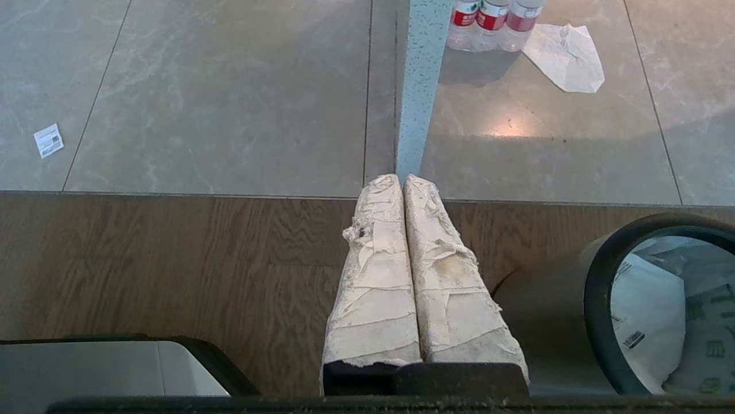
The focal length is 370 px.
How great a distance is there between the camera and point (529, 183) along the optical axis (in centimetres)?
72.2

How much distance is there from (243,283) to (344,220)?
0.214 m

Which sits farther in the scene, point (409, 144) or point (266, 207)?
point (266, 207)

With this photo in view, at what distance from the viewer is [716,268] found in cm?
38.6

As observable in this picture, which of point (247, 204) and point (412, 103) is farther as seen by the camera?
point (247, 204)

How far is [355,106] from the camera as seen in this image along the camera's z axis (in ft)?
2.599

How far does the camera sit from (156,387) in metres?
0.387

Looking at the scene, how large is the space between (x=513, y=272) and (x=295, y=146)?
0.483 metres

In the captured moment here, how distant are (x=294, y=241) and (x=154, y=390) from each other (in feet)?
1.120

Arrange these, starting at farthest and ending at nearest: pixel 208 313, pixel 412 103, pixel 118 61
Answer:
pixel 118 61
pixel 208 313
pixel 412 103

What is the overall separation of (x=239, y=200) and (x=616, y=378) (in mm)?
640

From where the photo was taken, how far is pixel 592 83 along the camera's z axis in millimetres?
809

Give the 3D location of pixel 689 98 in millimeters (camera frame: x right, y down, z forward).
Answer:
(696, -242, 791)

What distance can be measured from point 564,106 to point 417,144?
44.3 cm

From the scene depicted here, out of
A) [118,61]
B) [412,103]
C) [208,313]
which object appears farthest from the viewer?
[118,61]

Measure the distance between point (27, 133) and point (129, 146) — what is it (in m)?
0.236

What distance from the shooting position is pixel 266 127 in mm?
780

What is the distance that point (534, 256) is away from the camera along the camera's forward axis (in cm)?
67.6

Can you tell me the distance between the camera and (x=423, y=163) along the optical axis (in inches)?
29.35

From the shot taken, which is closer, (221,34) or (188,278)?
(188,278)

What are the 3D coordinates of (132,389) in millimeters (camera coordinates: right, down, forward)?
(-249, 190, 388)

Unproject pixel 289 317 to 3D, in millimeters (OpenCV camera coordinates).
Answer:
(-138, 188, 645)

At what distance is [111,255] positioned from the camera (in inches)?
27.29
